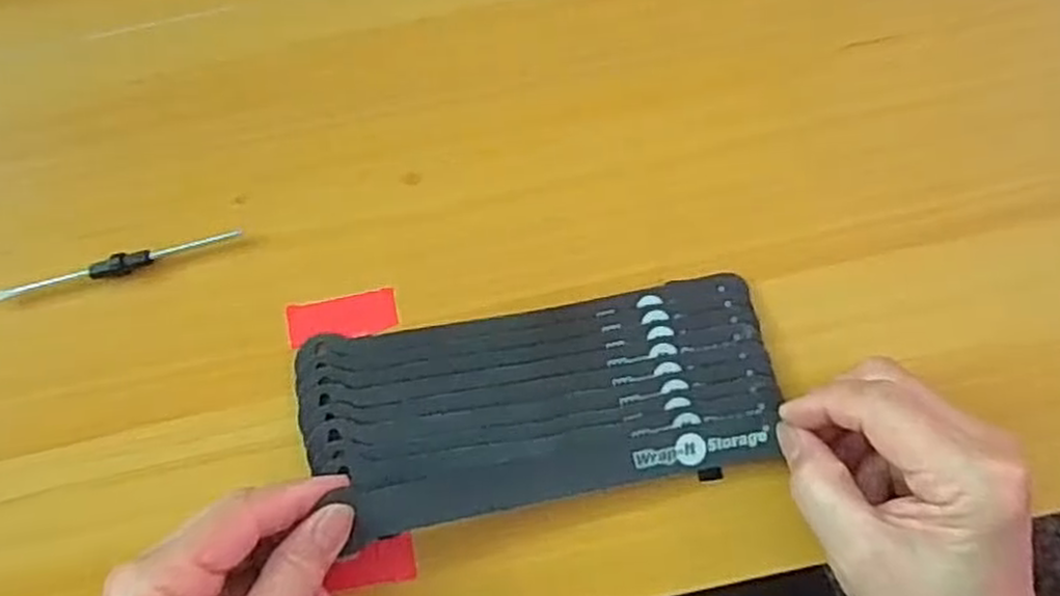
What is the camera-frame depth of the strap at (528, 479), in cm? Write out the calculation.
Opposite edges: (353, 512), (776, 429)
Actual size across the line of sight ≈ 18.0 cm
Size in the image = √((776 − 353)² + (512 − 429)²) = 431 px
Focal length ≈ 770 px
Depth = focal length × actual size ÷ size in the image = 770 × 18.0 ÷ 431 = 32.2 cm
